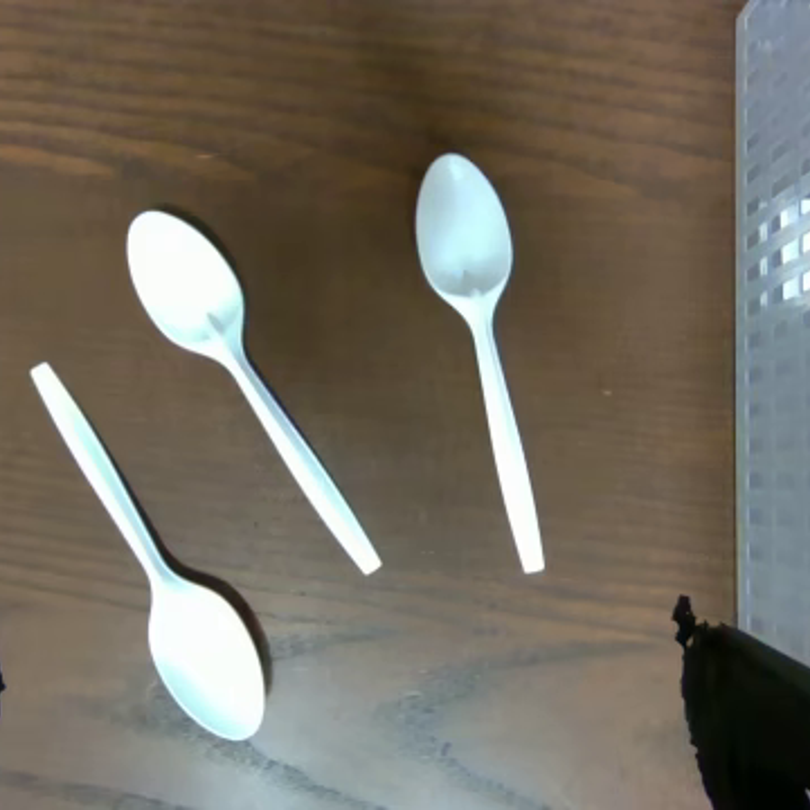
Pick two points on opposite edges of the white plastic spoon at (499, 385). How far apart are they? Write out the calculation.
True size ≈ 16.9 cm
Edges: (442, 155), (544, 561)
Size in pixels = sqrt((544 - 442)^2 + (561 - 155)^2) = 419 px
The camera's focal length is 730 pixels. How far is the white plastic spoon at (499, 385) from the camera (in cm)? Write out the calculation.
Distance = focal length * true size / size in pixels = 730 * 16.9 / 419 = 29.4 cm
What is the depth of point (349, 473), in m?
0.297
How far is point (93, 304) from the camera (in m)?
0.306
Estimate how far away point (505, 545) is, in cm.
29.3
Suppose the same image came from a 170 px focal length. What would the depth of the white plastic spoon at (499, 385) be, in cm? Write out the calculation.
Distance = focal length * true size / size in pixels = 170 * 16.9 / 419 = 6.9 cm
